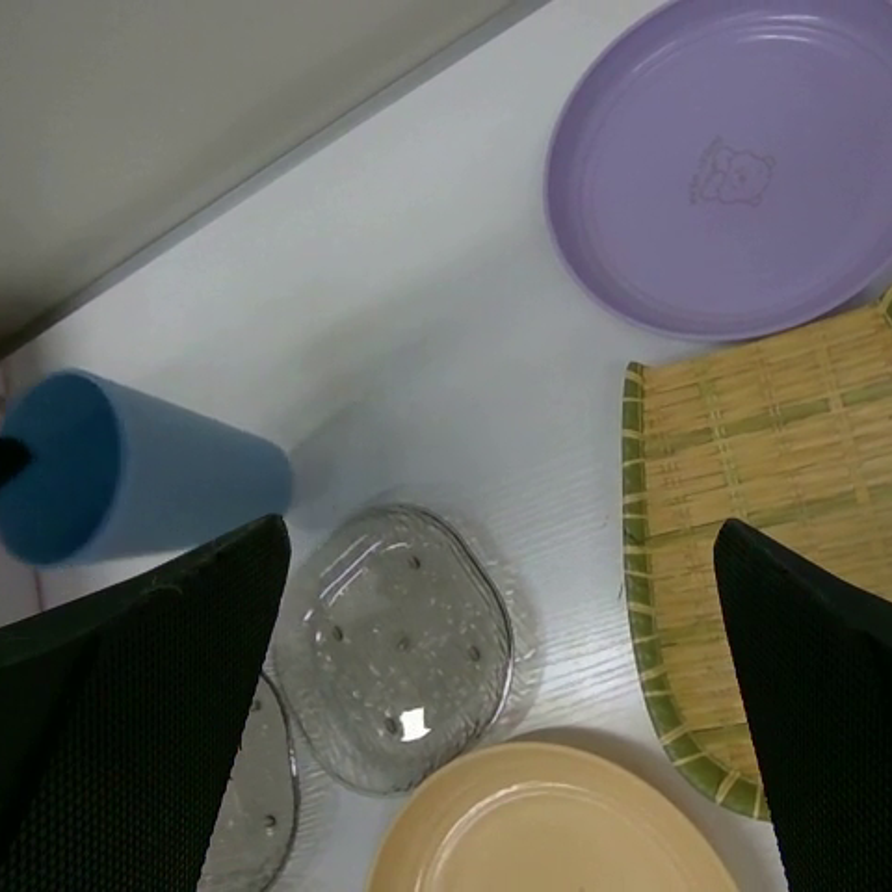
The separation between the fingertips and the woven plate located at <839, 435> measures 22.7 centimetres.
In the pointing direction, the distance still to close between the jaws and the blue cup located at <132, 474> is 9.7 centimetres.
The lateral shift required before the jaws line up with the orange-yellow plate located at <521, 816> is 0.3 centimetres right.
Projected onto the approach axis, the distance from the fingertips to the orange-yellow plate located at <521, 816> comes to 0.7 centimetres.
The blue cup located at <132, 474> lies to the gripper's left.
